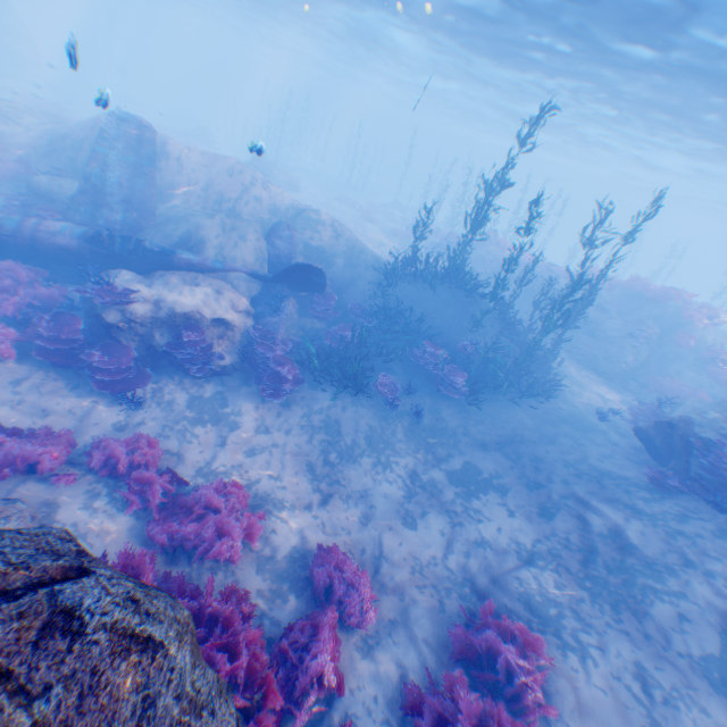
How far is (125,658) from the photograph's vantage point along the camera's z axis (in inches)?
98.3

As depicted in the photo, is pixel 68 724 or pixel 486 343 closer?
pixel 68 724

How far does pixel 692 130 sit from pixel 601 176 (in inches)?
1636

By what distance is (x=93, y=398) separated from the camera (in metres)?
9.35

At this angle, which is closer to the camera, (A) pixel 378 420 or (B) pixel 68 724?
(B) pixel 68 724

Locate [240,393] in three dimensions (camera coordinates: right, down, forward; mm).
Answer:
(-3769, 921, 11117)

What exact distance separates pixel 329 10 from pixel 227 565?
34905 millimetres

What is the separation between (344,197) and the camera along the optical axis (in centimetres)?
3862

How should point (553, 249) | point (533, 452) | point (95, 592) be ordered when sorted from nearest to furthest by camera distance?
point (95, 592) → point (533, 452) → point (553, 249)

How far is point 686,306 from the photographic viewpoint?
1881 centimetres

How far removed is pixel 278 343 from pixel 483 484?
7.61m

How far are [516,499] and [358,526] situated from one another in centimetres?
414

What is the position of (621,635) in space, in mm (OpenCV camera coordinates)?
(4579, 4821, 6441)

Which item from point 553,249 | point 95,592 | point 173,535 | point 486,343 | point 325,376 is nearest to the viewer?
point 95,592

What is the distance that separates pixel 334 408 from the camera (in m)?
11.4

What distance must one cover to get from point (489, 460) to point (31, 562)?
9.96m

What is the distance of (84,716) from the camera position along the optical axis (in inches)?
89.3

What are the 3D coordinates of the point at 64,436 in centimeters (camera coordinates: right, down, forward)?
(-639, 156, 776)

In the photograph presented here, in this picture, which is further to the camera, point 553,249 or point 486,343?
point 553,249

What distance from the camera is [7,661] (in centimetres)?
216

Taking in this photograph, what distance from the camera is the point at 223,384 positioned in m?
11.1

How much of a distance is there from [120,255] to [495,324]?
13765 millimetres

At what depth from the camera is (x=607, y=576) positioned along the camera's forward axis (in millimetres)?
7352
